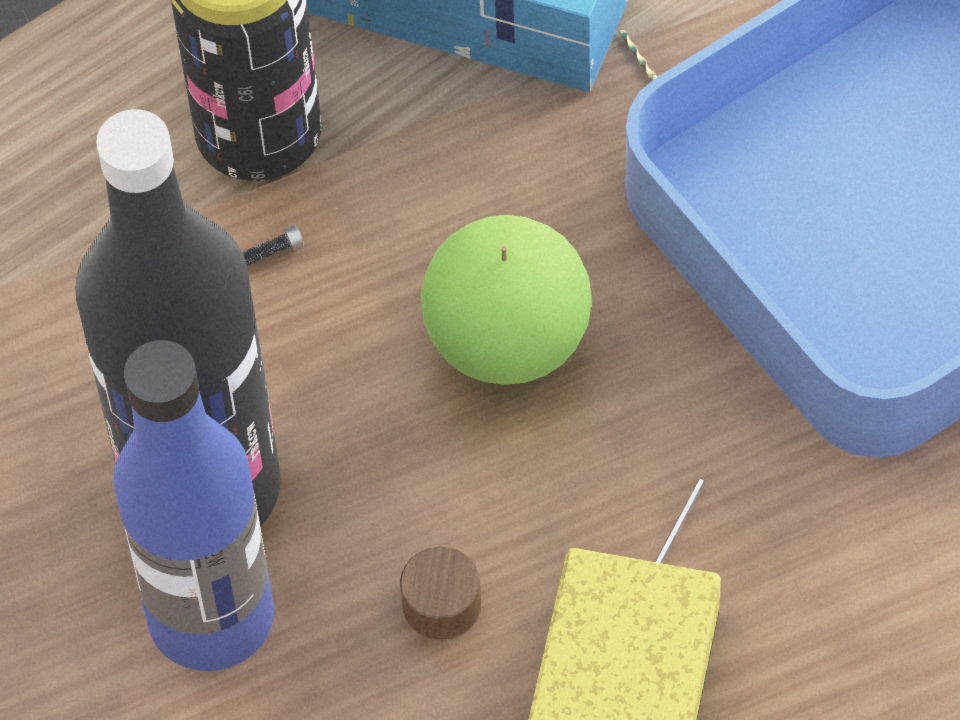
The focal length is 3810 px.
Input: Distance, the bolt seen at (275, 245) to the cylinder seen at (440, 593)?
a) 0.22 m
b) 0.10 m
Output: a)
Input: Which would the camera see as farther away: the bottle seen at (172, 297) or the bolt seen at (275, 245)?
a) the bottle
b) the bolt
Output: b)
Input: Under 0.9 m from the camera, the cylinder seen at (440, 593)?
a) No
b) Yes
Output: a)
